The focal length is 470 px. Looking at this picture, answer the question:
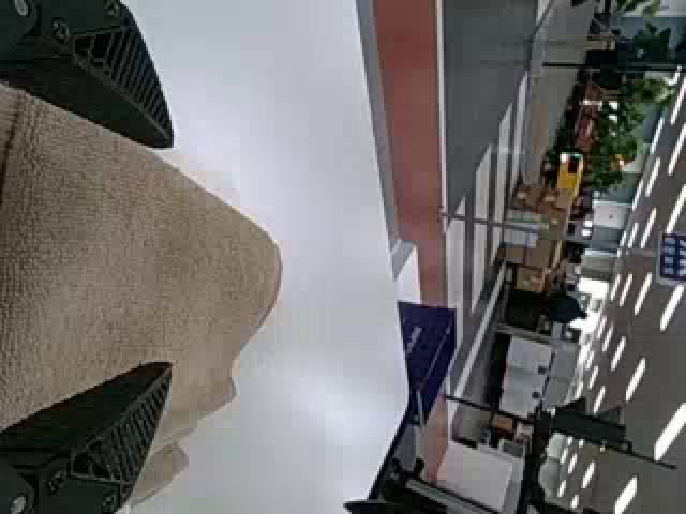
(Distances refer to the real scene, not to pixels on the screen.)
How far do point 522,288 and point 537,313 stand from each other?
0.72 m

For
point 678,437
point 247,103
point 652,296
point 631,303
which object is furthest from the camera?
point 631,303

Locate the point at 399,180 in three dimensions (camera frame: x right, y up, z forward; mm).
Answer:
(360, 481, 2932)

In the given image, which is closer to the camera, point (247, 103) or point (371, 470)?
point (247, 103)

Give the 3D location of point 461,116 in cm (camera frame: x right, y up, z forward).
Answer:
(95.7, 113.0, 370.5)

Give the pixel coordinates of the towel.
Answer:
(123, 258)

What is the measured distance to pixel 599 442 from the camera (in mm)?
4890

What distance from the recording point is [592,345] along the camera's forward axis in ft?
27.10

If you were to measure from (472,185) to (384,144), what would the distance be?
211.6cm

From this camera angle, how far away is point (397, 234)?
10.169ft

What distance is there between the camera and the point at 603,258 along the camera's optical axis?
8261 mm

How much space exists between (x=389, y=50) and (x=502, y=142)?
10.901 ft

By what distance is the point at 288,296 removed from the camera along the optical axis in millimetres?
421

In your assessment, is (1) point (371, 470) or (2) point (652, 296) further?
(2) point (652, 296)

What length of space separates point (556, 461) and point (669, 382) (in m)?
3.94

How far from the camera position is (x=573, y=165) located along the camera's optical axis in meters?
8.02

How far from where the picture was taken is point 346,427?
2.025ft

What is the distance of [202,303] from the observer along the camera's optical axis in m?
0.28
